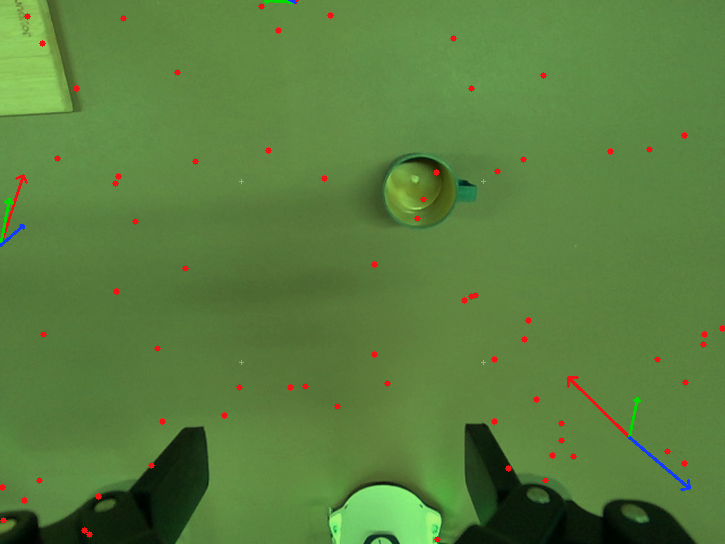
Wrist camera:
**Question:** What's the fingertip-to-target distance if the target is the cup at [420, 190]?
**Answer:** 44.3 cm

